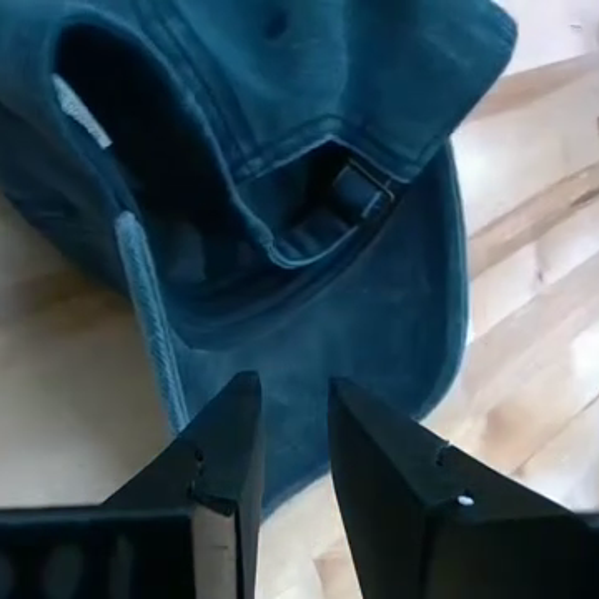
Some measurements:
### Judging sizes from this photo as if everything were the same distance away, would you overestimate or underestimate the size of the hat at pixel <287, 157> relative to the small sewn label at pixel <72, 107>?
underestimate

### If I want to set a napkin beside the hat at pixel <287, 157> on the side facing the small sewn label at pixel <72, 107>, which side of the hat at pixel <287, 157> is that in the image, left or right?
left

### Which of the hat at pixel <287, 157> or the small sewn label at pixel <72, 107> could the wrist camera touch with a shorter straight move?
the small sewn label

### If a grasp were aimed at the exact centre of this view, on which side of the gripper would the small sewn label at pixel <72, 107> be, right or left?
left

